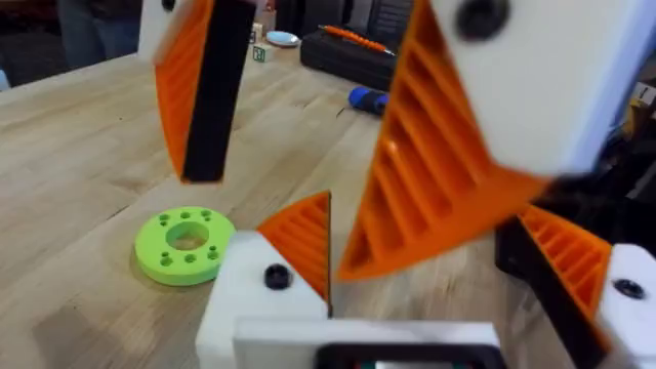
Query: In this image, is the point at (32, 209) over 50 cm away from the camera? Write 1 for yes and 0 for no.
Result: 0
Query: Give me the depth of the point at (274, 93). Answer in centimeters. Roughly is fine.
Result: 69 cm.
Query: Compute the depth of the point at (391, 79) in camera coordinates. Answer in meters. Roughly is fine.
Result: 0.77 m.
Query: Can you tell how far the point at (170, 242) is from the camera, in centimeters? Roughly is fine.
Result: 36 cm.
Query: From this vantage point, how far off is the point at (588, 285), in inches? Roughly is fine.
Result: 4 in.
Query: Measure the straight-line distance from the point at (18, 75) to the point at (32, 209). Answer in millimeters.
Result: 2675 mm.
